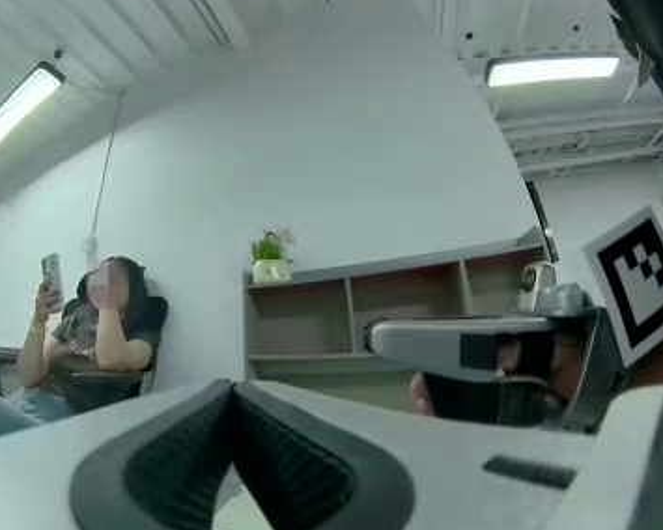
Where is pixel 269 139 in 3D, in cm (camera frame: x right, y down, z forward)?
(-24.4, -55.3, 114.6)

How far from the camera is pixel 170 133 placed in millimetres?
1273

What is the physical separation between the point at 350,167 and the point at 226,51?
1.22 metres

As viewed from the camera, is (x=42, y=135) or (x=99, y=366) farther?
(x=42, y=135)

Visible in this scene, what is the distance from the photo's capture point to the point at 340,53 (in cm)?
123.3

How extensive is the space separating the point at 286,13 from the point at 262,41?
299 millimetres

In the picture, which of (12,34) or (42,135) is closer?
(12,34)

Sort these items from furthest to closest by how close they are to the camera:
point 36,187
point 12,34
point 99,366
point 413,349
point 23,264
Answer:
point 36,187, point 23,264, point 12,34, point 99,366, point 413,349

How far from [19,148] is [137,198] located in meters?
2.06

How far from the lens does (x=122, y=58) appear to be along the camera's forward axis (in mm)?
1264

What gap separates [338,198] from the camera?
1.02 m

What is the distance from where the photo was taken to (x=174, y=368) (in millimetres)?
925

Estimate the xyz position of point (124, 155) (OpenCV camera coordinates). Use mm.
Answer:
(-1202, -674, 1301)

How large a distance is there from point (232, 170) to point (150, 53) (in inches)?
49.40

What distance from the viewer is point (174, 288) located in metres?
1.02

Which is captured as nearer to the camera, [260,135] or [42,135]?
[260,135]

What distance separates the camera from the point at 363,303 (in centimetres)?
92.2

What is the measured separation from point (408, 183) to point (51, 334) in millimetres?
1369

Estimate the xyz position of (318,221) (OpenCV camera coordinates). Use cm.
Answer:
(-4.3, -15.5, 101.2)

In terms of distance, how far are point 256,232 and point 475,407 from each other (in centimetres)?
97.0

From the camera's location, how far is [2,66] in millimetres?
782

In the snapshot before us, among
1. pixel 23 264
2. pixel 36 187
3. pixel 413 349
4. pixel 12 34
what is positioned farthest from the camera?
pixel 36 187

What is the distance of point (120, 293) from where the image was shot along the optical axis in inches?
29.97
